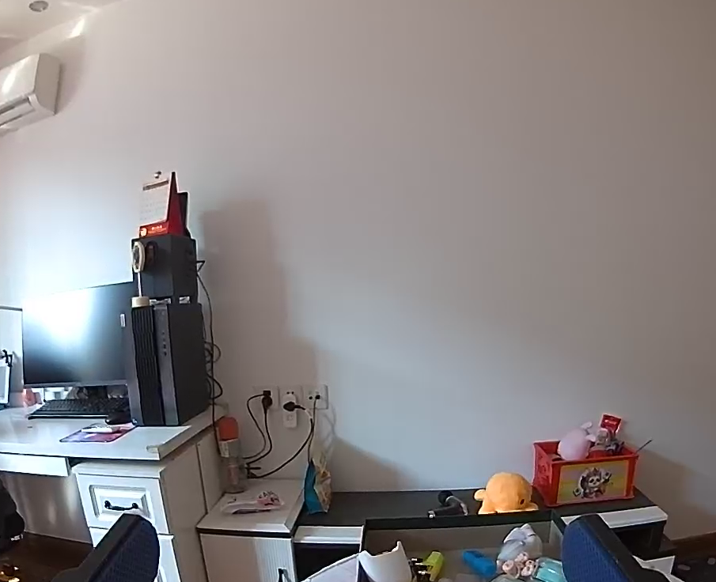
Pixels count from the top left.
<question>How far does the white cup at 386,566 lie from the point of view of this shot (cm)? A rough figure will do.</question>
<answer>Approximately 48 centimeters.</answer>
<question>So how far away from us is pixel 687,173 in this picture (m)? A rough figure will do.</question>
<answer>Estimated at 1.60 meters.</answer>
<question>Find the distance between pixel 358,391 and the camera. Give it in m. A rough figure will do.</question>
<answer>Around 1.64 meters.</answer>
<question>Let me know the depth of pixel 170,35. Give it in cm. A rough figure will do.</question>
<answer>I'd estimate 179 centimeters.</answer>
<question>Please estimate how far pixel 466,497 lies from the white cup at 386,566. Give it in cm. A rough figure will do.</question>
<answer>It comes to 111 centimeters.</answer>
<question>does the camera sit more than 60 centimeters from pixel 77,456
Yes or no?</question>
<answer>yes</answer>
